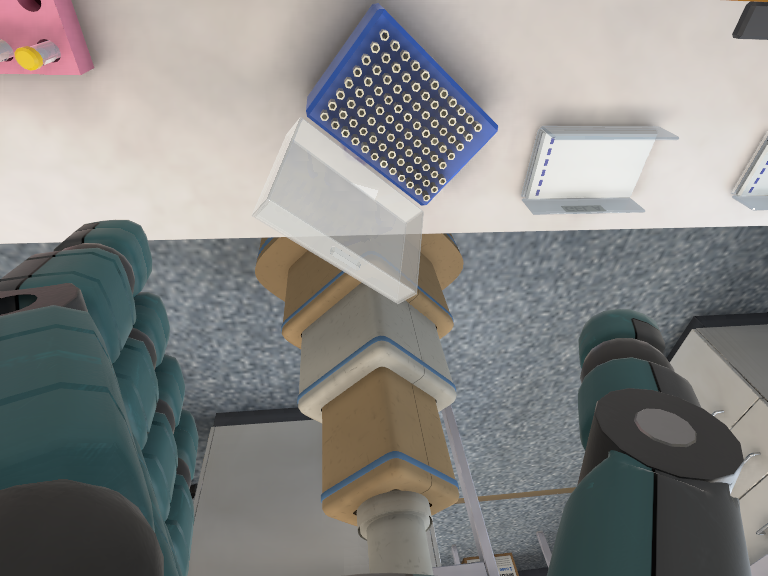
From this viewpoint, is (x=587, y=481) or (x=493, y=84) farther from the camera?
(x=493, y=84)

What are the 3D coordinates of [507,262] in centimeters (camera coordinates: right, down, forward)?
(46.3, -9.6, 160.3)

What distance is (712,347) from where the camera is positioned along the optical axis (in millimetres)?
1750

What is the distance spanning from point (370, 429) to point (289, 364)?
1124 mm

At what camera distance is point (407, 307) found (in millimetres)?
1023

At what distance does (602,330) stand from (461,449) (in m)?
1.448

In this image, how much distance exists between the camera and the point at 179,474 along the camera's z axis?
161mm

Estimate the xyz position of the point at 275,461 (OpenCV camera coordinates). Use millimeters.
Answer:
(-449, 718, 1770)

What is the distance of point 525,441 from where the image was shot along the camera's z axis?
7.919ft

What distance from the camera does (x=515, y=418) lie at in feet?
7.409

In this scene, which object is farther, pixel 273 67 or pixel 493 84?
pixel 493 84

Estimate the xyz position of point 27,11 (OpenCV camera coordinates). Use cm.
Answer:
(-21.8, -16.9, 26.2)

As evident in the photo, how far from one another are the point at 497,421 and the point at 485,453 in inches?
12.13

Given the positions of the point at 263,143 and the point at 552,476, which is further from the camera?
the point at 552,476

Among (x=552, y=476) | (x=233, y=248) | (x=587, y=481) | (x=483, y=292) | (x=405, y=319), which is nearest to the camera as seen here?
(x=587, y=481)

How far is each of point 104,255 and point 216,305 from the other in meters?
1.558

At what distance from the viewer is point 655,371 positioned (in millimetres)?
128

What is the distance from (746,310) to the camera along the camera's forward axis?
192.7 cm

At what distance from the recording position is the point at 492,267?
160.9cm

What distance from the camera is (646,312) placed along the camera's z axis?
1.860 metres

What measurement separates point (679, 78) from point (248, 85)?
1.143ft

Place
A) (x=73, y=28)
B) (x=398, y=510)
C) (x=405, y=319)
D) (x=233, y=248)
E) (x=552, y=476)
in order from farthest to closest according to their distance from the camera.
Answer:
(x=552, y=476)
(x=233, y=248)
(x=405, y=319)
(x=398, y=510)
(x=73, y=28)

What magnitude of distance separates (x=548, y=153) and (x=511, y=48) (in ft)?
0.303
